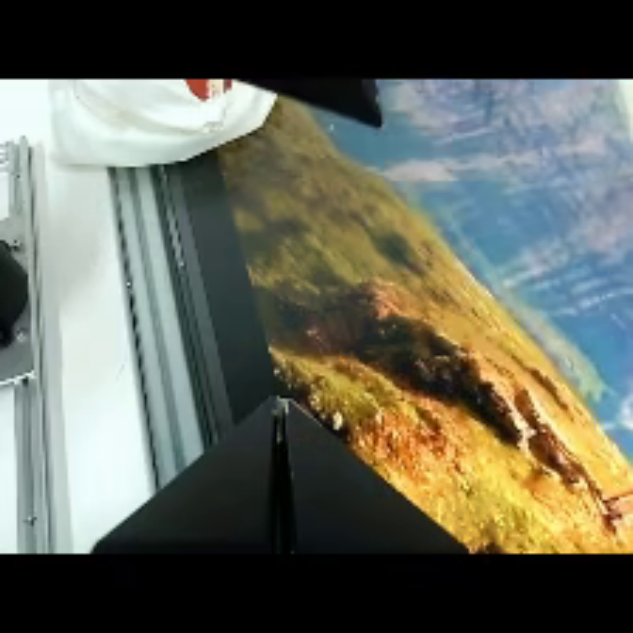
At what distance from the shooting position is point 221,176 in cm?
67.3

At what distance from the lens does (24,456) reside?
53.5 centimetres

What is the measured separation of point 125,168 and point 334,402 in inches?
14.88

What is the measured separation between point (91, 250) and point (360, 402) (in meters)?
0.32

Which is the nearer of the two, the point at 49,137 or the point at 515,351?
the point at 515,351

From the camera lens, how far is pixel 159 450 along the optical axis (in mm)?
525

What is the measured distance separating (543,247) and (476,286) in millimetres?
68

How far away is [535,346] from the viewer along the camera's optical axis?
50.2cm

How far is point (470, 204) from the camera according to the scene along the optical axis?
23.19 inches

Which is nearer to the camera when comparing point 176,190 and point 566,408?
point 566,408

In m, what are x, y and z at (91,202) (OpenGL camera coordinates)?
(-0.193, 0.155, -0.686)

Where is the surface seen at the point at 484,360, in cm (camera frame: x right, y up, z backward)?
(16.3, -0.9, -50.5)

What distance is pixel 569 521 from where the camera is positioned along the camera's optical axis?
1.407 feet

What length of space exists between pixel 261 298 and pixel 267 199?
12.1cm

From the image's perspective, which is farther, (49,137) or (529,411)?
(49,137)

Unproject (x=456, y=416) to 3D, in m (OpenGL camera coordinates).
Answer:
(0.136, -0.051, -0.485)

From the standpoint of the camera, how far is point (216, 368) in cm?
55.2

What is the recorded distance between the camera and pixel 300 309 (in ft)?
1.86

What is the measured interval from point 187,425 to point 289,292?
149 millimetres

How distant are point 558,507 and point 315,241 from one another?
307 mm

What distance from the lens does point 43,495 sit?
513 millimetres
